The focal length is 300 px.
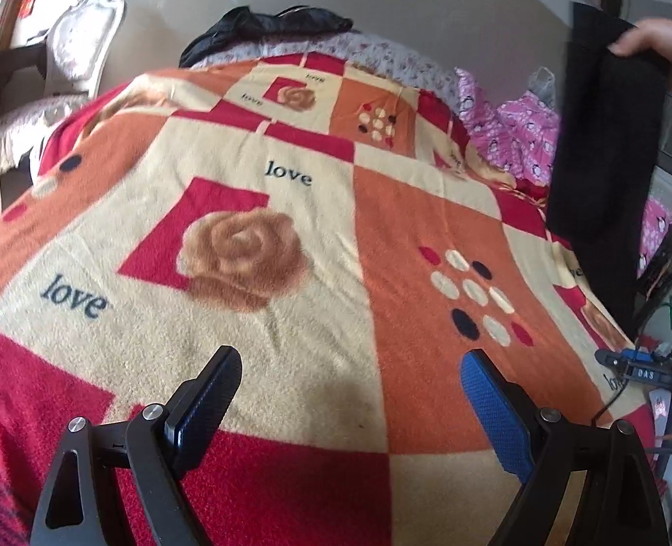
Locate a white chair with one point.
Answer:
[77, 39]

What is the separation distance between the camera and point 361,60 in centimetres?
86.0

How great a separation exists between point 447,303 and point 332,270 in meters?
0.107

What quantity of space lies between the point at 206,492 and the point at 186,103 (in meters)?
0.634

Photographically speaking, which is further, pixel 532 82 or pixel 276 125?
pixel 532 82

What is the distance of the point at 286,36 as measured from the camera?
796mm

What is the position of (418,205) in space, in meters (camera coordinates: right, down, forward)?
(0.106, -0.087, 0.369)

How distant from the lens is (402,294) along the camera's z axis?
0.796 feet

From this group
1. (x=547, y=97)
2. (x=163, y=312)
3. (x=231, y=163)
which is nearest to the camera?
(x=163, y=312)

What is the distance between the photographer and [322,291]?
0.215 meters

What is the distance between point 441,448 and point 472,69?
1.640m

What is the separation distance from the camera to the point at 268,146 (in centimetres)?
34.1

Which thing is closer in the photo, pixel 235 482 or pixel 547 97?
pixel 235 482

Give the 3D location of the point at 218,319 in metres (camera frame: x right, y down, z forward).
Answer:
(-0.069, 0.027, 0.165)

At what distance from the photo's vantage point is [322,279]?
8.99 inches

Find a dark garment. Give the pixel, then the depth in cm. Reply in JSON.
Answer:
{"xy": [266, 29], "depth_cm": 74.5}

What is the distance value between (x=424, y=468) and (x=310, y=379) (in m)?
0.078

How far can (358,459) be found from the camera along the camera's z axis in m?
0.123

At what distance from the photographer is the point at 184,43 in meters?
0.954
